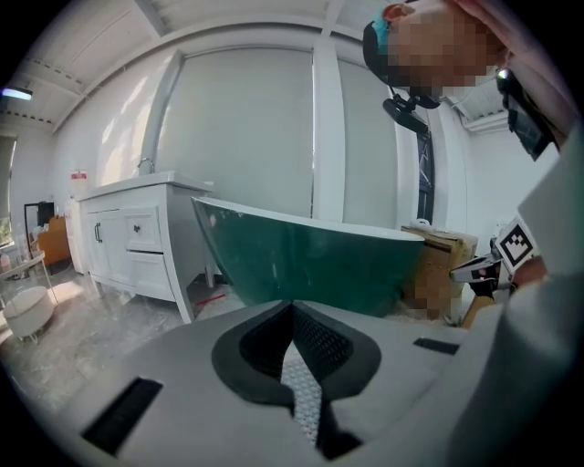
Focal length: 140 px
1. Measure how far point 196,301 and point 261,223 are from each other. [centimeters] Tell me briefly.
I get 92.3 cm.
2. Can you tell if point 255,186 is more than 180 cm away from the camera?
No.
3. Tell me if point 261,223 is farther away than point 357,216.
No.
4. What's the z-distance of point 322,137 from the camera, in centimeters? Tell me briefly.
About 99.4 cm.
